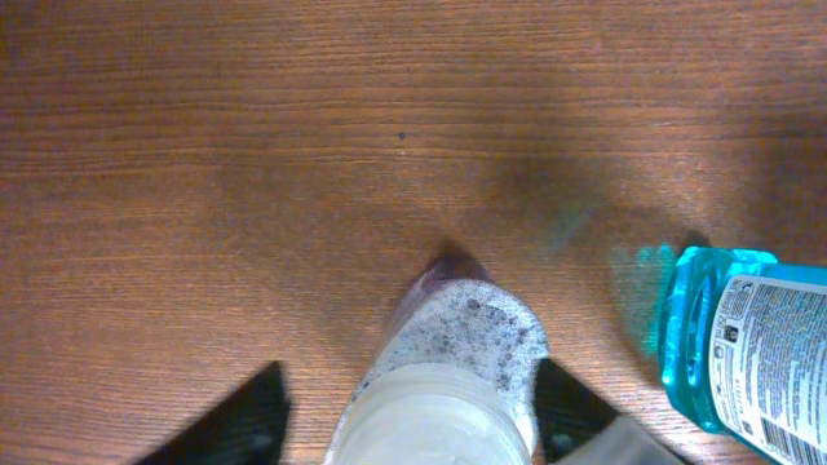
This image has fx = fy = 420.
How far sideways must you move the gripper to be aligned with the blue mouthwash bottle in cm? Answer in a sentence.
To be in line with the blue mouthwash bottle, the fingertips should slide 11.4 centimeters to the right.

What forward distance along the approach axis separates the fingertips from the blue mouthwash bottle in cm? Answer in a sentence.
Along where the gripper points, the separation between its tips and the blue mouthwash bottle is 4.4 centimeters.

